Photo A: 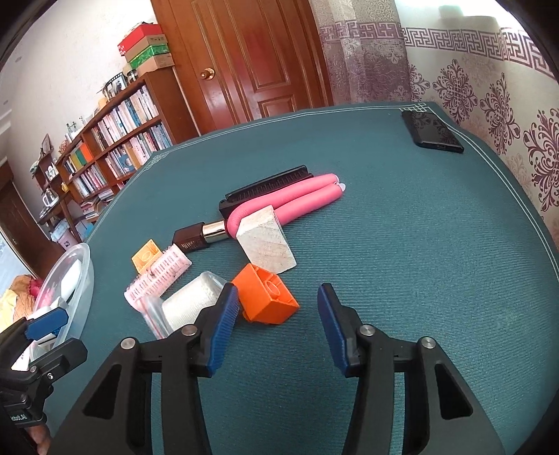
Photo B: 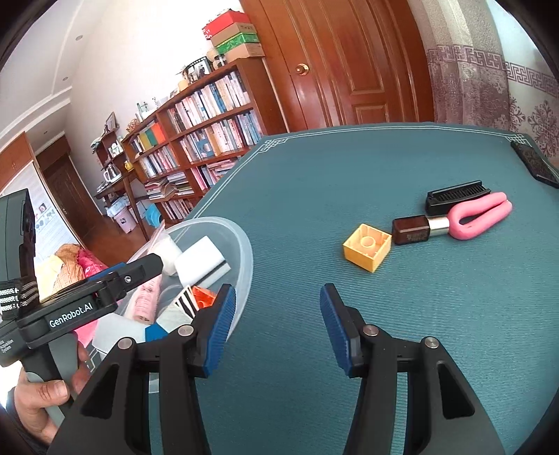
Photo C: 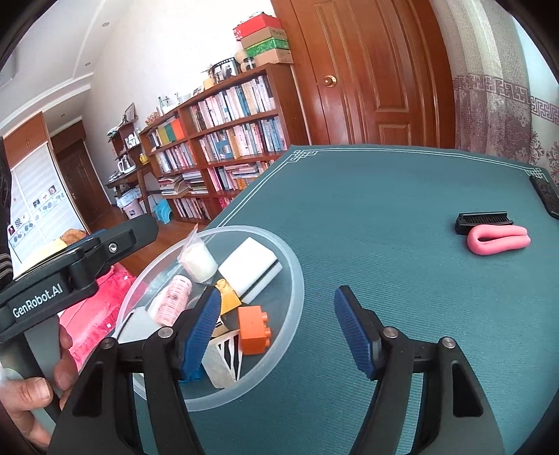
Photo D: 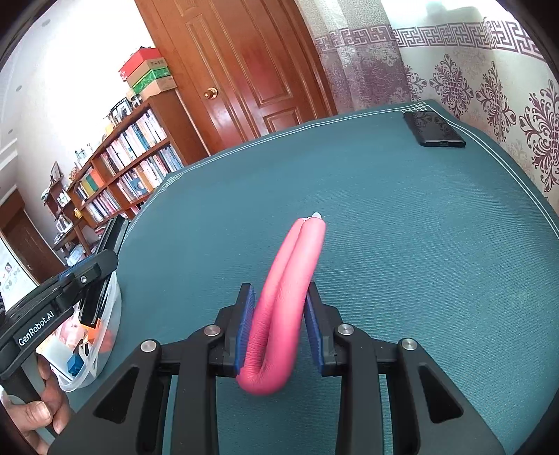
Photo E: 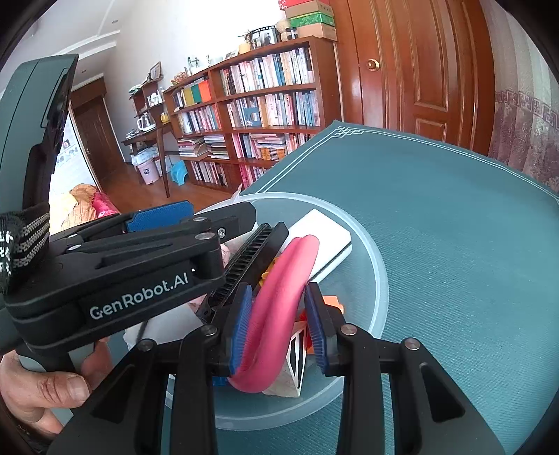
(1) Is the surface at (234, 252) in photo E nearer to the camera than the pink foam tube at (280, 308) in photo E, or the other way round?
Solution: The pink foam tube at (280, 308) in photo E.
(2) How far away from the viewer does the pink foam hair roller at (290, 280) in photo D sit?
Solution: 4.2 in.
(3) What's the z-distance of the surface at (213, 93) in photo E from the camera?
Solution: 48.7 in.
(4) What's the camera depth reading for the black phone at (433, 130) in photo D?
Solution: 9.4 in.
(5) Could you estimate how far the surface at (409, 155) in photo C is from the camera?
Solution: 15.0 in.
